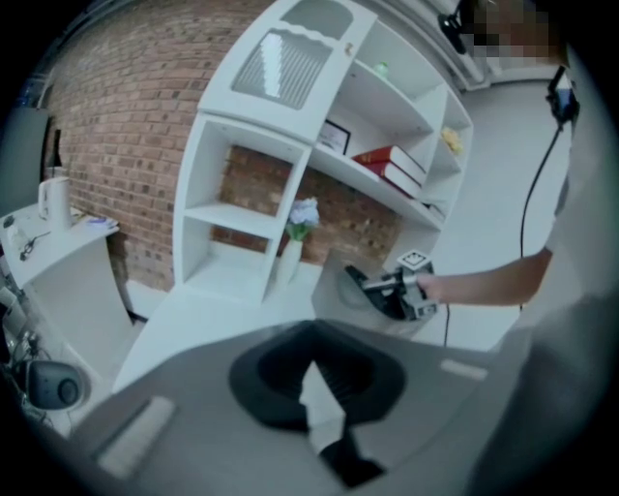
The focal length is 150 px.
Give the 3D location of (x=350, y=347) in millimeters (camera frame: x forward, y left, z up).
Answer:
(65, -20, -50)

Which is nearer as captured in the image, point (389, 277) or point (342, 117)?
point (389, 277)

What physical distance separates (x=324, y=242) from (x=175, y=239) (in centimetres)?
64.7

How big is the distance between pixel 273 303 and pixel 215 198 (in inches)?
18.51

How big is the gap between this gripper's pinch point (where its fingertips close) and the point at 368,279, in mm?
323

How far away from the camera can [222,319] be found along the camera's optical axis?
35.8 centimetres

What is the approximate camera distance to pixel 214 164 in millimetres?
384

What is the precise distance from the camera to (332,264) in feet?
1.556

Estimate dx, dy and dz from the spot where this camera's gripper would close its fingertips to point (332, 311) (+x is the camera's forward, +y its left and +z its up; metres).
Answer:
(0.302, -0.055, -0.131)

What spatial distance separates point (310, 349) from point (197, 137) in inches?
18.14

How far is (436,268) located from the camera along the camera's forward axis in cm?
56.0

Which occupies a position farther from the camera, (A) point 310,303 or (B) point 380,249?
(B) point 380,249

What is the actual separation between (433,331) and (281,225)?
1.146 metres

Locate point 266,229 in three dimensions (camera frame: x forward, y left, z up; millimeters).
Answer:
(408, 129, 59)

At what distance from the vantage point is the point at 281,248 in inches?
28.99

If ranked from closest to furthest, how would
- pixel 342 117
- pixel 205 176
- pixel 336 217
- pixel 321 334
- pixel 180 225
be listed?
pixel 321 334 < pixel 180 225 < pixel 205 176 < pixel 342 117 < pixel 336 217

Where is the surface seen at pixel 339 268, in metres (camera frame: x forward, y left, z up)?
(0.420, -0.085, -0.057)

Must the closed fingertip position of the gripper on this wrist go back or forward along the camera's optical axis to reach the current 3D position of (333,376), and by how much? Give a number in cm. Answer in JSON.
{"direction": "back", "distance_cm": 3.3}

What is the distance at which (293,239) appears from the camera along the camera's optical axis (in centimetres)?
54.9

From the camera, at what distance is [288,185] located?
0.452 metres

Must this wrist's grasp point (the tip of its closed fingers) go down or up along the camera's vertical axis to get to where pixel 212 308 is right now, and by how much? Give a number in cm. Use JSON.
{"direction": "down", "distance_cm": 12.4}

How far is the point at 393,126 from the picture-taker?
47.2cm

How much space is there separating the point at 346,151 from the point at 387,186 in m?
0.253

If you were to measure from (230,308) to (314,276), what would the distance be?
1.460ft

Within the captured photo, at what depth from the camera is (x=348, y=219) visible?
759 millimetres

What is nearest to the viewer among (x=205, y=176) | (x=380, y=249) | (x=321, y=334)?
(x=321, y=334)

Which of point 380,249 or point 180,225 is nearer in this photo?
point 180,225
